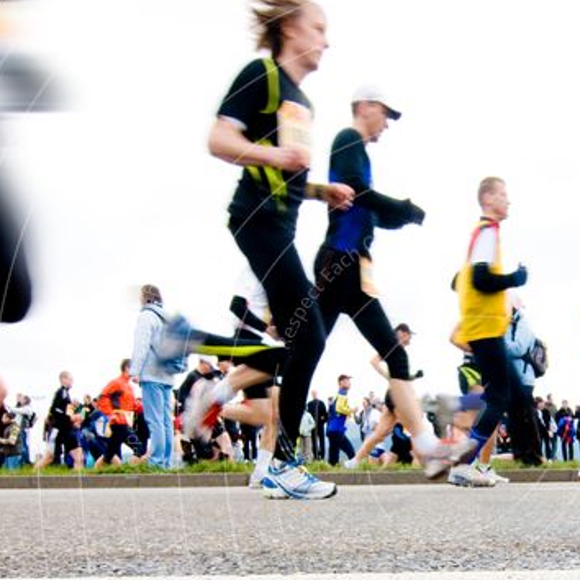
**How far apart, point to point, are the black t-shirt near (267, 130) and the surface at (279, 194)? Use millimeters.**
232 mm

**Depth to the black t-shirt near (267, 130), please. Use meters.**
4.438 m

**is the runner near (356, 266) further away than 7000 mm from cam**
No

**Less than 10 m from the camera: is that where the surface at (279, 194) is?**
Yes

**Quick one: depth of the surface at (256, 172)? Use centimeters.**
455.1 cm

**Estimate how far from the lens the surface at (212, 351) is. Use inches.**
182.0 in

